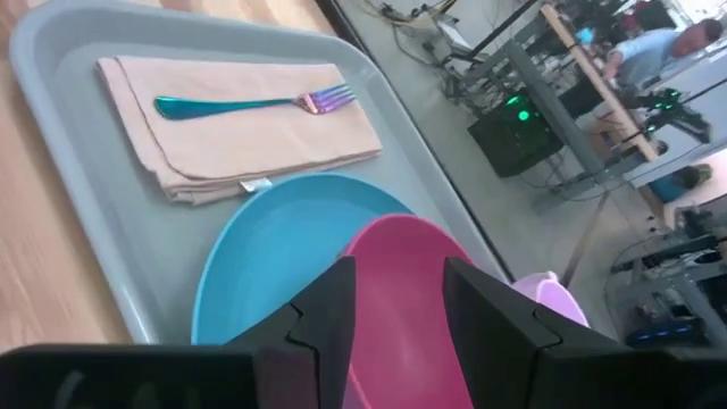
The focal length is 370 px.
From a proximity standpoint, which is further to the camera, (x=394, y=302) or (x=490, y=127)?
(x=490, y=127)

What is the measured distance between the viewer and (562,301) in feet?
1.08

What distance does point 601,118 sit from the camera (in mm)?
2771

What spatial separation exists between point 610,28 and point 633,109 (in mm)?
682

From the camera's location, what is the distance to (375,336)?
0.26m

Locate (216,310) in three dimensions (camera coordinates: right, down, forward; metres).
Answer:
(-0.085, 0.060, 0.212)

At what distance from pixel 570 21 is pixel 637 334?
2.50 metres

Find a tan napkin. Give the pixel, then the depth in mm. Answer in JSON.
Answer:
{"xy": [245, 130], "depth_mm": 301}

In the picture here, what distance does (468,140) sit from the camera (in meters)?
2.79

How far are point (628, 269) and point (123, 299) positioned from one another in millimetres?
4104

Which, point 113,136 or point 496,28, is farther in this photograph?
point 496,28

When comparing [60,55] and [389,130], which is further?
[389,130]

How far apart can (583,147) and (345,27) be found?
2.68 m

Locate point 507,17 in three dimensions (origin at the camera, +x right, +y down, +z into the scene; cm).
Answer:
(134.6, -178.8, 347.6)

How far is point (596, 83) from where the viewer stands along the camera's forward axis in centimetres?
260.7

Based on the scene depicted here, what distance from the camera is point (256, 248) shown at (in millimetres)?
251

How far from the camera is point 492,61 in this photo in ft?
10.17

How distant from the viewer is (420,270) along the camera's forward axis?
27.9 cm
